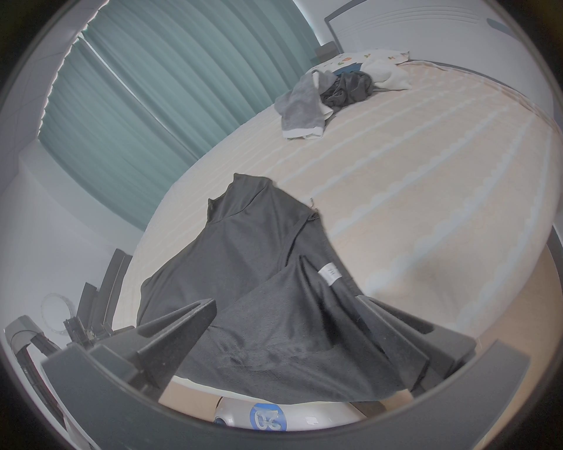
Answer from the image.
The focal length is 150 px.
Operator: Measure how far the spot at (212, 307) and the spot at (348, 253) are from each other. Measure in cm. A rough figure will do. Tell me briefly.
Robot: Approximately 14 centimeters.
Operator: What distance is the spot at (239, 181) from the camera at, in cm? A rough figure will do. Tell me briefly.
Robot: I'd say 37 centimeters.
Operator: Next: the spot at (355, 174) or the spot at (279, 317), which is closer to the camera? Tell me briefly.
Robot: Going with the spot at (279, 317).
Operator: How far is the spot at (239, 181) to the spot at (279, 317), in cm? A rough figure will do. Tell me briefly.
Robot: approx 32 centimeters
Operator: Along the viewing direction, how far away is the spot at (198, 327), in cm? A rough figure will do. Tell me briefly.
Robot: About 7 centimeters from the camera.
